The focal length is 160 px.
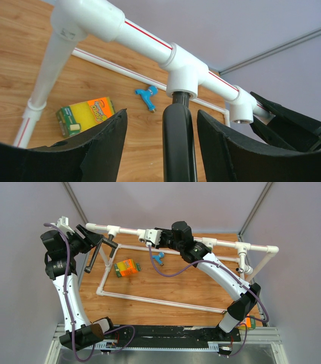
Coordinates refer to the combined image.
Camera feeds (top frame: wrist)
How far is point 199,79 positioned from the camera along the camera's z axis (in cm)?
20.5

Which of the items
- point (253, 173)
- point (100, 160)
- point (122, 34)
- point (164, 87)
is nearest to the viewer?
point (253, 173)

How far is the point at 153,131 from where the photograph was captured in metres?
0.618

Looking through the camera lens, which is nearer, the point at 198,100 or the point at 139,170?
the point at 139,170

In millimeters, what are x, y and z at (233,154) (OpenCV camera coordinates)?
(31, 28, 73)

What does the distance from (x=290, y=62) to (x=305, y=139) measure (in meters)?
0.757

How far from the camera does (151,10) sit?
59.7 cm

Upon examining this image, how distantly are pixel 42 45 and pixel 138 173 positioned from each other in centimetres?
48.1

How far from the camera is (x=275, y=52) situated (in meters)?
0.902

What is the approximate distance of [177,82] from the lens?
18.6 centimetres

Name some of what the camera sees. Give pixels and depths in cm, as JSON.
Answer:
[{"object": "tee socket", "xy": [183, 75], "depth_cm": 18.7}]

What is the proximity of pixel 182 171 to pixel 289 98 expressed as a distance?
92.9 centimetres

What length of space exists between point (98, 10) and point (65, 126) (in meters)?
0.352

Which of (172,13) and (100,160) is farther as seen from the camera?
(172,13)

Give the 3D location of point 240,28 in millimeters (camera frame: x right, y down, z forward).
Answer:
(346, -288, 730)

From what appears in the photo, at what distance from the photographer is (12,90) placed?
386 millimetres

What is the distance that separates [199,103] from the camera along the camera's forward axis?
85.6 centimetres

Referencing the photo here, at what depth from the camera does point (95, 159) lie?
76mm
